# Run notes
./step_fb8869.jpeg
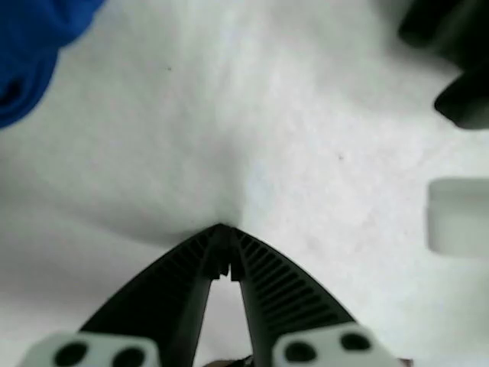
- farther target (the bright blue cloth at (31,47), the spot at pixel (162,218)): the spot at pixel (162,218)
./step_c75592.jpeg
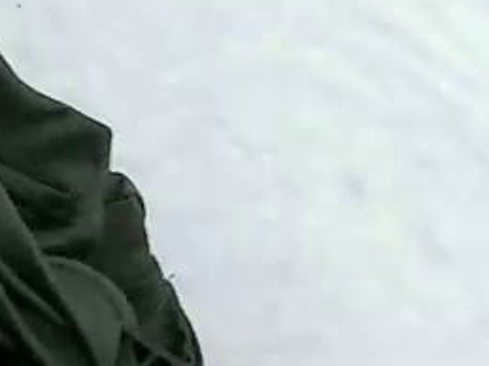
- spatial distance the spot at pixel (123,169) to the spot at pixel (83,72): 26 mm
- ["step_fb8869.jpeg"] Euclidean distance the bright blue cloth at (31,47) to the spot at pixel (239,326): 133 mm
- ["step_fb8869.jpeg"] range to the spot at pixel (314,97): 87 mm
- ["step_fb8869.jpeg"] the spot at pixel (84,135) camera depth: 89 mm
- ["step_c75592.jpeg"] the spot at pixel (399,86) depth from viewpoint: 225 mm
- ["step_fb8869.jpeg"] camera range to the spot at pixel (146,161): 95 mm
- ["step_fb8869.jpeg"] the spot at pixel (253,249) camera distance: 113 mm
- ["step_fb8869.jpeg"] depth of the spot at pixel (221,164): 98 mm
